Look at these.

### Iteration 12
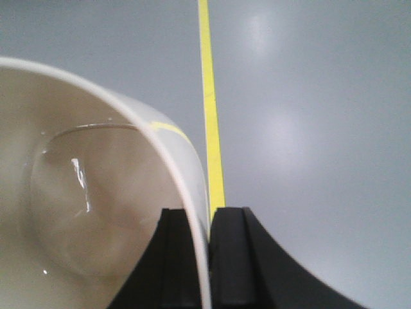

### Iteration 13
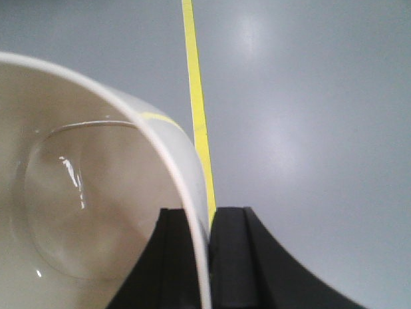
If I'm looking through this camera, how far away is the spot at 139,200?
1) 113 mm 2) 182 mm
2) 182 mm
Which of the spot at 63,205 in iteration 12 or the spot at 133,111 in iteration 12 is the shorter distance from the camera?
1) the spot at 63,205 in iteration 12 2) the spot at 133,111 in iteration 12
2) the spot at 133,111 in iteration 12
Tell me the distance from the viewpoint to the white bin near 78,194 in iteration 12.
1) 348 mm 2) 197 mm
2) 197 mm
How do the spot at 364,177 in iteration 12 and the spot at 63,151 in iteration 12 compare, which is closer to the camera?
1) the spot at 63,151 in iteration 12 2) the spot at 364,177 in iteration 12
1) the spot at 63,151 in iteration 12
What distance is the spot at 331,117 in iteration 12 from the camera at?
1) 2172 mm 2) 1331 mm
2) 1331 mm
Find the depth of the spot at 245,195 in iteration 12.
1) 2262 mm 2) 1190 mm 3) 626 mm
2) 1190 mm
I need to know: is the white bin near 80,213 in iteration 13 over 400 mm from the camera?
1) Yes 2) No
2) No
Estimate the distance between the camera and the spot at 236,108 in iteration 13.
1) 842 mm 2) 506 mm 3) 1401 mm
3) 1401 mm
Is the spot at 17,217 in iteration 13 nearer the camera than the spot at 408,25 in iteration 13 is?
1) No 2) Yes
2) Yes
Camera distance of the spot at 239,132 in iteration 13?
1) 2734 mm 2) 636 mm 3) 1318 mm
3) 1318 mm
